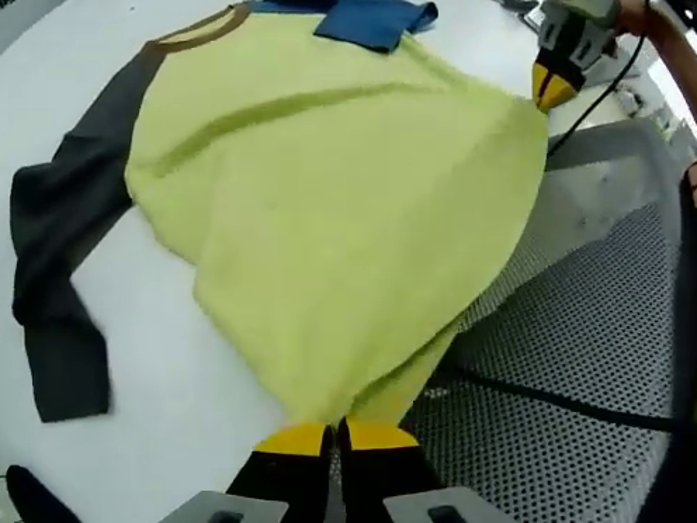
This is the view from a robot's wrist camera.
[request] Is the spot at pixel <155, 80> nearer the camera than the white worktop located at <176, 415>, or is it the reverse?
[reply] the white worktop located at <176, 415>
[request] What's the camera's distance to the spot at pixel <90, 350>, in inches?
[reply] 5.2 in
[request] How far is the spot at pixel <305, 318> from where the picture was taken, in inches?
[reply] 5.7 in
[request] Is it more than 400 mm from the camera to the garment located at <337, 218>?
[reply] no
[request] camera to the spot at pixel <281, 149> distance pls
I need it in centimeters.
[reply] 20.0 cm
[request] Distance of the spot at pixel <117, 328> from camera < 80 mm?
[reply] no
